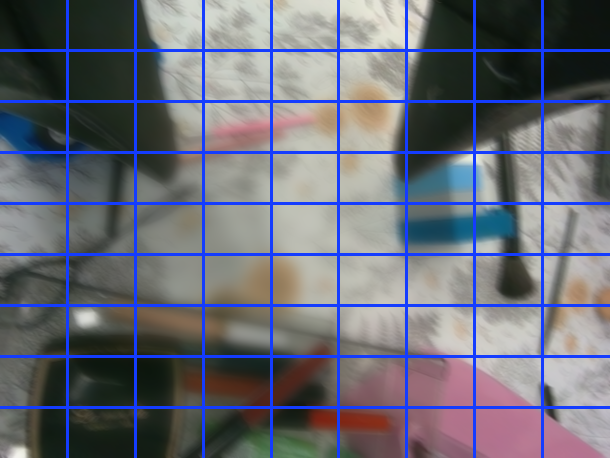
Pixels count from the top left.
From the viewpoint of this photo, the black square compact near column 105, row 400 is 7.2 inches away.
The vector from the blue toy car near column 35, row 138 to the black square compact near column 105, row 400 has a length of 5.3 inches.
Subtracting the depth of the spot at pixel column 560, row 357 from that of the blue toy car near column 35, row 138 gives -9.9 inches.
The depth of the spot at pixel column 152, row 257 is 10.6 inches.
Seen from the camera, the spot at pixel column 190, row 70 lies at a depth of 11.2 inches.
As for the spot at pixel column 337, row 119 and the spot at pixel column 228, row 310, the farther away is the spot at pixel column 337, row 119.
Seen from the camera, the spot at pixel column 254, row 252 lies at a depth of 11.9 inches.
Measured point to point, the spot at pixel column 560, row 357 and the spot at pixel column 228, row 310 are 14.7 inches apart.
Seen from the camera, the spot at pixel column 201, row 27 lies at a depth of 11.4 inches.
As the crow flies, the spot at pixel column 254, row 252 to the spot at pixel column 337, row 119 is 5.1 inches.
